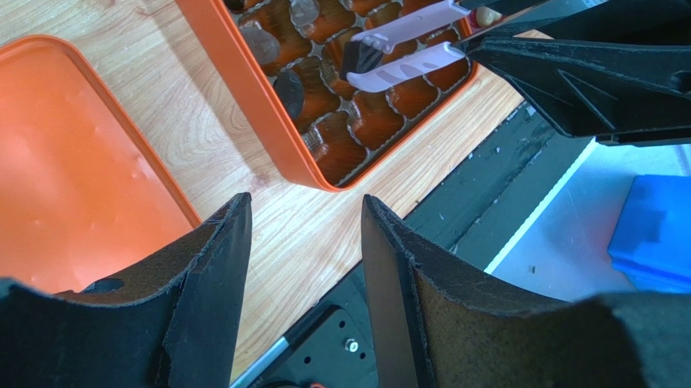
If the hand sits mid-frame, which side of it, left or right, has more room to spare because of the orange lid seen at <8, 180>?
=> right
Scanning the image from right to left, would you reach the orange lid seen at <8, 180> before or after the gripper?
=> after
